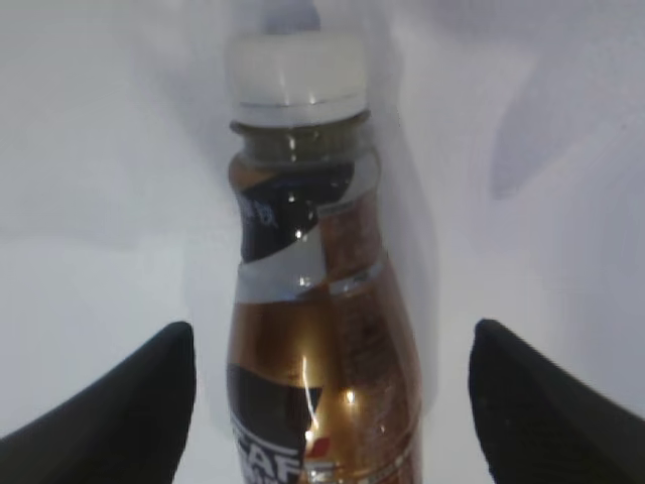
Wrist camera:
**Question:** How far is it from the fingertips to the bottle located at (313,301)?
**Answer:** 0.015 m

